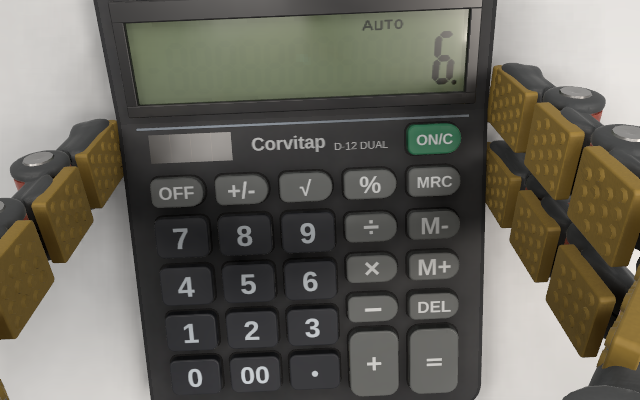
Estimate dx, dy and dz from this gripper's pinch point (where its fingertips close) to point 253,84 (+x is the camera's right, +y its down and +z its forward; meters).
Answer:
(-0.015, -0.018, -0.007)

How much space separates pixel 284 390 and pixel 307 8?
0.417ft

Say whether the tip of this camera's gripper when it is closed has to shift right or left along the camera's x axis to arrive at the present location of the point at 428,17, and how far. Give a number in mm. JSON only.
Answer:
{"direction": "right", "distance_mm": 37}

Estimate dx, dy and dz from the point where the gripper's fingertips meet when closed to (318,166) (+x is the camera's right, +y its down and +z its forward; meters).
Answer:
(0.005, 0.007, 0.001)

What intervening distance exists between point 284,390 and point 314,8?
12.7 centimetres

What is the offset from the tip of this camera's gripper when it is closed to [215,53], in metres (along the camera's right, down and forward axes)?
(-0.026, -0.026, -0.011)

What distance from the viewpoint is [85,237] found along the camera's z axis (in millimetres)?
189

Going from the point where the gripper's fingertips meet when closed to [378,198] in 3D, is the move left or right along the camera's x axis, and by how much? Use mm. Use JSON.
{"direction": "right", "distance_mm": 24}

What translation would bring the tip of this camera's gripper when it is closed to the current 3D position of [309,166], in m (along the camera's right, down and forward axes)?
(0.002, 0.007, 0.001)

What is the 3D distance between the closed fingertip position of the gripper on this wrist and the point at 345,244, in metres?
0.04

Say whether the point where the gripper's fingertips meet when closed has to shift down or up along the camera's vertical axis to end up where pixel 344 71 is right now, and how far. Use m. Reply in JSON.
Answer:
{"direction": "up", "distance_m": 0.022}

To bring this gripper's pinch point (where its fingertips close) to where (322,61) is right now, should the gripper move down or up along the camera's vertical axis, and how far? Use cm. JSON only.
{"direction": "up", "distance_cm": 2.5}

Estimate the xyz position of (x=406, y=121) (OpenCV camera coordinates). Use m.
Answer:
(0.027, -0.025, 0.166)

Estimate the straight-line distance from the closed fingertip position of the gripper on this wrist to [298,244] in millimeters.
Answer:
32

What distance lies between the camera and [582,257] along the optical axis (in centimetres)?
12.1

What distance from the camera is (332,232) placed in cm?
17.0

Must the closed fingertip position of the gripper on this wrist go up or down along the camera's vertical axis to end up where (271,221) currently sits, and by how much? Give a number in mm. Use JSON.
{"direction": "down", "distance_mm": 24}

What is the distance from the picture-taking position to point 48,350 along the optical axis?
0.20 meters

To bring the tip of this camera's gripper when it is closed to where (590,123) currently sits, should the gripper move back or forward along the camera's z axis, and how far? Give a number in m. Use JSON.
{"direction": "back", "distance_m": 0.046}

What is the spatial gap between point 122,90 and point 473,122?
4.32 inches
